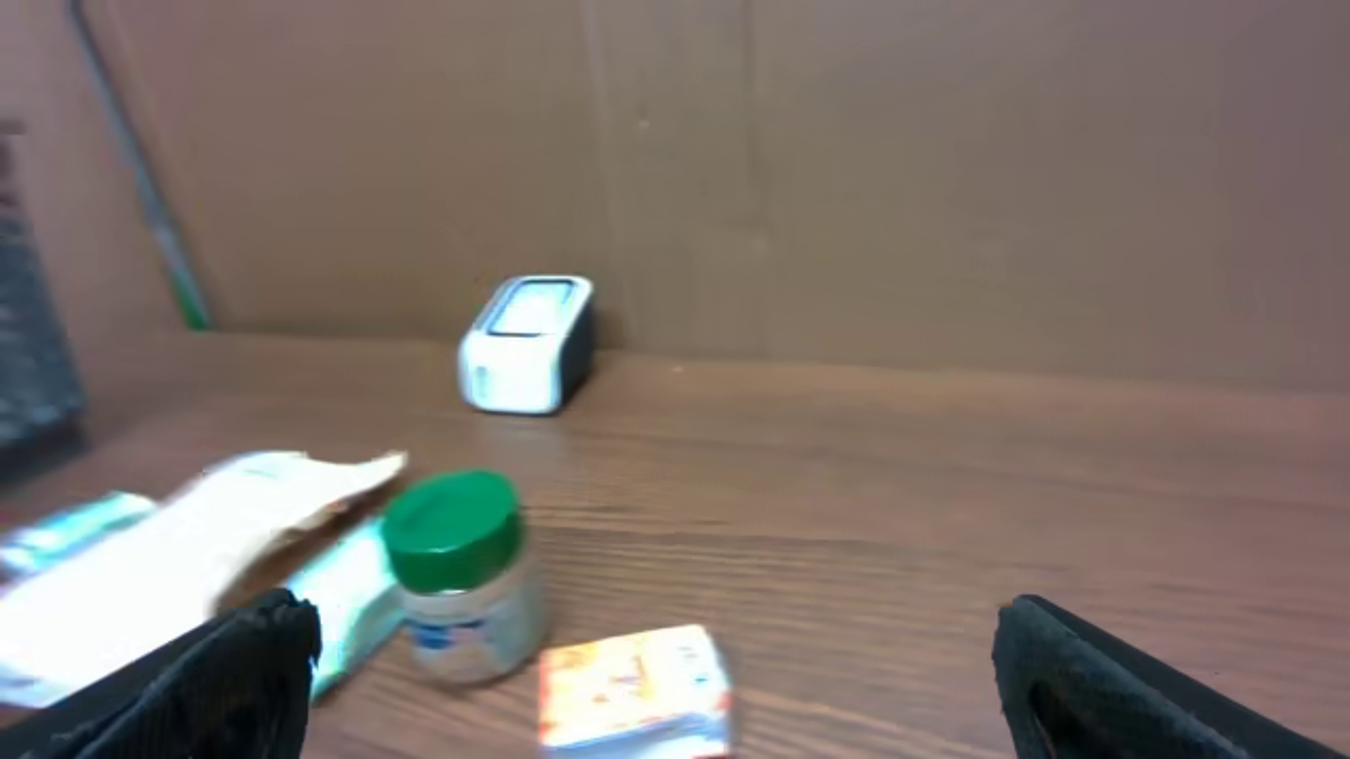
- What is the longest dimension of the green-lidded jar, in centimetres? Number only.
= 10.0
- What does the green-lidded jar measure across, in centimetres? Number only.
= 6.0
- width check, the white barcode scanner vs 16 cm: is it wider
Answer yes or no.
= no
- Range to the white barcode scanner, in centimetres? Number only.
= 57.2
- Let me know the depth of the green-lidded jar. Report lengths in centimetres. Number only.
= 30.0
